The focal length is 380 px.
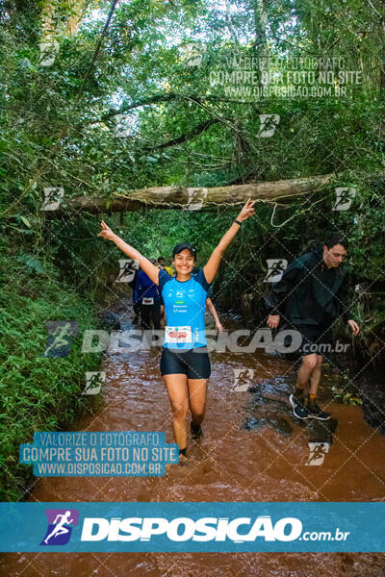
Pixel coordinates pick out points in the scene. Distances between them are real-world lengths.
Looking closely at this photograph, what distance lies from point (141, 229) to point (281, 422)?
8453mm

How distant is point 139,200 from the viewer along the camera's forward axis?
21.6ft

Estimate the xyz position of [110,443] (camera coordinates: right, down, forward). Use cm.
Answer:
(-93, 175, 425)

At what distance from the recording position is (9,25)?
732 centimetres

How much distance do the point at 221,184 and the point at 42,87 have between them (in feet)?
15.5

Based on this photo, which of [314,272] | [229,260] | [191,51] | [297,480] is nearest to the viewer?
[297,480]

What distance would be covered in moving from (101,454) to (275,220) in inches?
233

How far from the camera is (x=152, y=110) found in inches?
339

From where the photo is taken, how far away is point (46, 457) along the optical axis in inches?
145

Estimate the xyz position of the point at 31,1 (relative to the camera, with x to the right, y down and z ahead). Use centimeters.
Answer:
(-341, -608, 798)

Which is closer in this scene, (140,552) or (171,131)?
(140,552)

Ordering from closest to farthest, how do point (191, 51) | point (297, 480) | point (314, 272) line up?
1. point (297, 480)
2. point (314, 272)
3. point (191, 51)

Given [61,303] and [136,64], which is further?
[136,64]

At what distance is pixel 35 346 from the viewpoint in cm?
466

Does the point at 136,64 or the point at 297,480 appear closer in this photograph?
the point at 297,480

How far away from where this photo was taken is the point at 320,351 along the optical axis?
4.45 meters

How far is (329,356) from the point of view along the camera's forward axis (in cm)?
687

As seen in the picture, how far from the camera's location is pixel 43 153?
5.88m

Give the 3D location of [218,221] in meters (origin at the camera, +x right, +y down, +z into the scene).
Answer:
(0.67, -1.76, 9.91)

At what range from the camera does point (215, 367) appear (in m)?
6.98

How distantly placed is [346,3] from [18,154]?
6.58 meters

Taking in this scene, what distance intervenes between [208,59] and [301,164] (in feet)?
10.0

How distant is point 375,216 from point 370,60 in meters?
3.92
